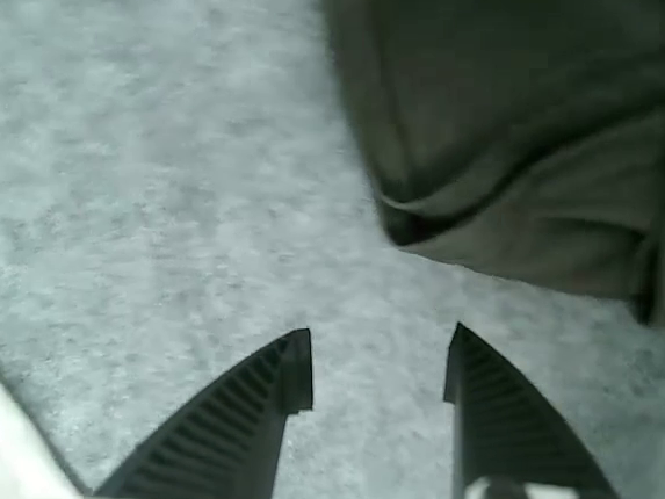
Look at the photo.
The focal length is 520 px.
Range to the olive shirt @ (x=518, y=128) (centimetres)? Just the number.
18.5
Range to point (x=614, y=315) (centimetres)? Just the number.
20.6
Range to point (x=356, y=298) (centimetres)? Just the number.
21.0
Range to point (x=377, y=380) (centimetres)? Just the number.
21.9
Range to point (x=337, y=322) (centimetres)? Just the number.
21.3
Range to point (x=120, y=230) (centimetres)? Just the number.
20.7
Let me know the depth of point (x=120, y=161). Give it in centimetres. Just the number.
20.0
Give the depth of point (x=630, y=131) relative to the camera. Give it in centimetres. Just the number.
17.7
